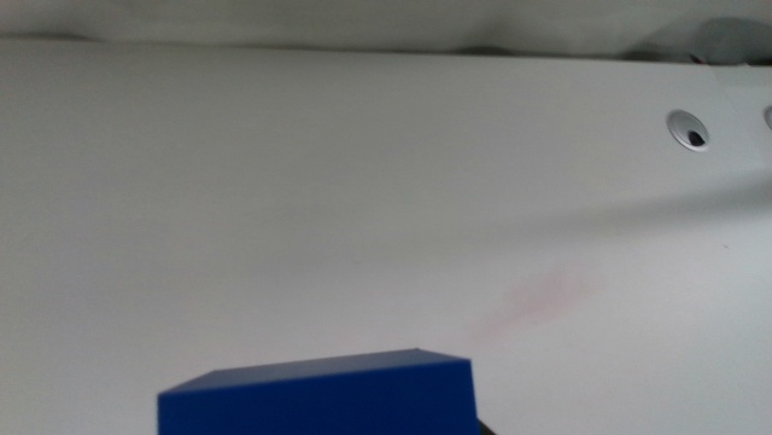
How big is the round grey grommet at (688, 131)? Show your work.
Actual size ≈ 3.9 cm
Edge pixels: (670, 113), (706, 149)
Apparent size = √((706 − 670)² + (149 − 113)²) = 51 px
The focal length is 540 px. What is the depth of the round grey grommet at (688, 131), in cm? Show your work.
Distance from the camera = focal length × actual size ÷ apparent size = 540 × 3.9 ÷ 51 = 41.3 cm
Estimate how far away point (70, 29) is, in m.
0.386
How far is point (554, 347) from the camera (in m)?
0.360
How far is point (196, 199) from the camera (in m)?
0.364
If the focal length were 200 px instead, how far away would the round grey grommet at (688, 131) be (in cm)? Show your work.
Distance from the camera = focal length × actual size ÷ apparent size = 200 × 3.9 ÷ 51 = 15.3 cm
